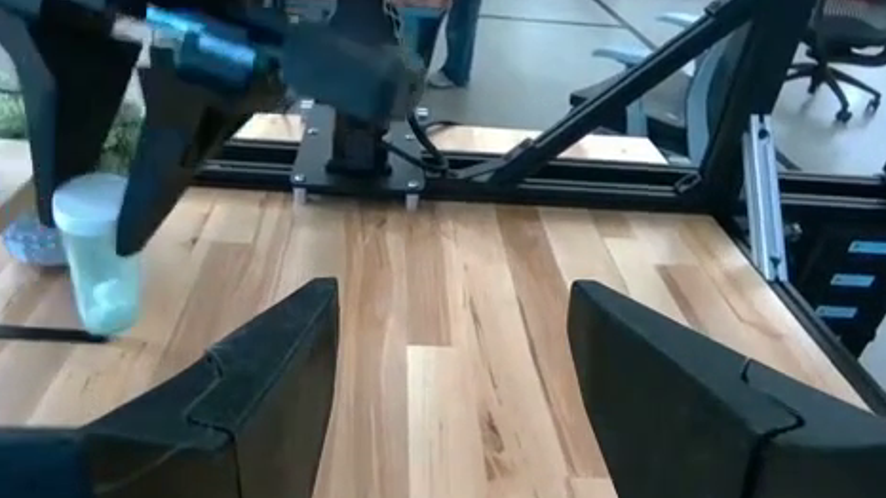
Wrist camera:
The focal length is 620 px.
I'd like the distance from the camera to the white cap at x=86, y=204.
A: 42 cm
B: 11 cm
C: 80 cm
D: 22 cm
D
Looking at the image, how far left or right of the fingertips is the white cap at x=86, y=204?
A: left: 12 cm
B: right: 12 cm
A
